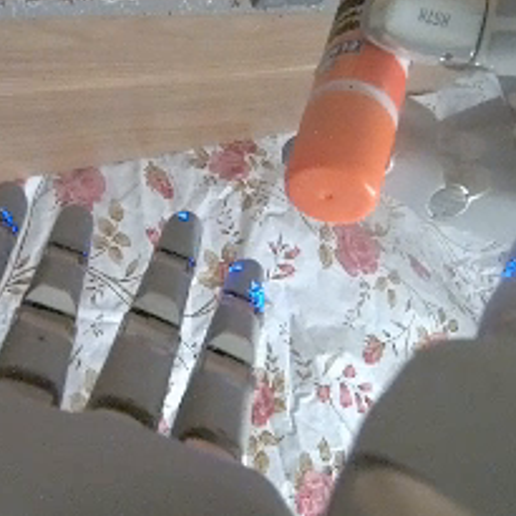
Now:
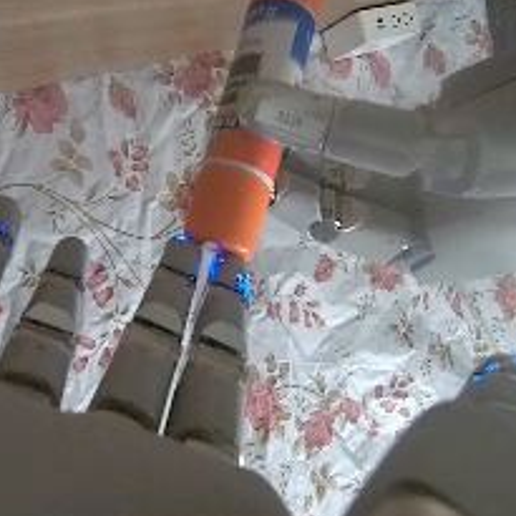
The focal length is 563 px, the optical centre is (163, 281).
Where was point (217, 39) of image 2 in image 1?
[248, 125]
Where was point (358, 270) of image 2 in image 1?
[407, 349]
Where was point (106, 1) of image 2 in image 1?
[151, 69]
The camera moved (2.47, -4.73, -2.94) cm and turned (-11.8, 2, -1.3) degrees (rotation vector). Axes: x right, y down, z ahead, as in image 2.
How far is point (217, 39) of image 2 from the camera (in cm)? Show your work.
Same point in image 1: (248, 125)
Lens distortion: small, but non-square pixels can throw off triangulation
Depth by eye ≈ 67.3 cm
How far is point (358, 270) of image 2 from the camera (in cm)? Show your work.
Same point in image 1: (407, 349)
Lens distortion: small, but non-square pixels can throw off triangulation
Depth by eye ≈ 78.1 cm
